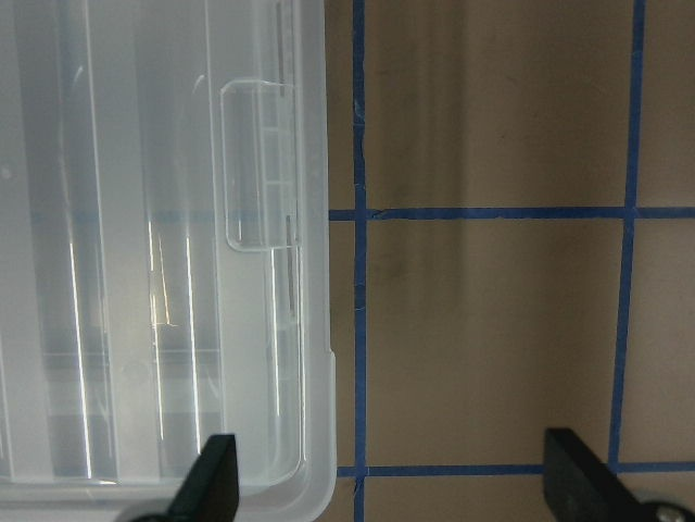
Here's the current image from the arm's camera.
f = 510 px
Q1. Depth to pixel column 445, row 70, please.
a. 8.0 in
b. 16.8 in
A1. b. 16.8 in

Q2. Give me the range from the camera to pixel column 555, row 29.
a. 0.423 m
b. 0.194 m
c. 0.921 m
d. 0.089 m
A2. a. 0.423 m

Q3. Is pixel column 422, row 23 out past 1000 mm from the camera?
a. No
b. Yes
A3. a. No

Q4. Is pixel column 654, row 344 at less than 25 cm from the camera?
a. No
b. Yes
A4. a. No

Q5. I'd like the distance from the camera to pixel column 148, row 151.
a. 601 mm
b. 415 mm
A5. b. 415 mm

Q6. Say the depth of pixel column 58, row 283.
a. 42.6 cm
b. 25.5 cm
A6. a. 42.6 cm

